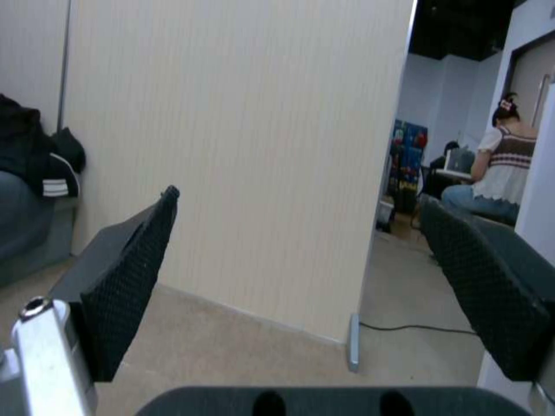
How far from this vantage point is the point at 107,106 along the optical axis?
1.127 metres

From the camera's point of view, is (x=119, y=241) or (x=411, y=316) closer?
(x=119, y=241)

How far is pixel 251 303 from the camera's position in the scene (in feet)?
3.786

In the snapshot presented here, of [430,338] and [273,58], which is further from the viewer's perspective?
[430,338]

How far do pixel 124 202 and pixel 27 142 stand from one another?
0.355 metres

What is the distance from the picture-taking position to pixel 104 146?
1.144 m

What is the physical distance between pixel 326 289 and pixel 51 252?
3.524 feet

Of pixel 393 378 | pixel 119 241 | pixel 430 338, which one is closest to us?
pixel 119 241

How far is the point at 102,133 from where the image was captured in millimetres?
1140

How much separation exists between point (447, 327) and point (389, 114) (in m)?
1.053

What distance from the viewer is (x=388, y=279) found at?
2.040 metres

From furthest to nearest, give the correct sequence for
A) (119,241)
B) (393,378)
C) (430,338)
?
(430,338) > (393,378) > (119,241)

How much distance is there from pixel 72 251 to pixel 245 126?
33.25 inches

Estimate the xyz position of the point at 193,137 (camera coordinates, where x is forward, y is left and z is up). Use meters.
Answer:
(1.111, 0.335, 0.211)

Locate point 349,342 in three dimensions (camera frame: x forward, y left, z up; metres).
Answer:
(1.074, -0.267, -0.377)

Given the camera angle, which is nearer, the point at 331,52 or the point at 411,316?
the point at 331,52

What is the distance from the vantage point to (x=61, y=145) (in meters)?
1.092

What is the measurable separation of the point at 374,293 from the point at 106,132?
155.2 cm

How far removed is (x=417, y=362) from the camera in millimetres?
1160

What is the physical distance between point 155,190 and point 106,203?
0.219 meters

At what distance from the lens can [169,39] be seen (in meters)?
1.084

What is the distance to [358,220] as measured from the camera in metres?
1.089

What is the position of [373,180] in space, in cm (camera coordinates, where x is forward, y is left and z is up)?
(107.0, -35.5, 8.2)
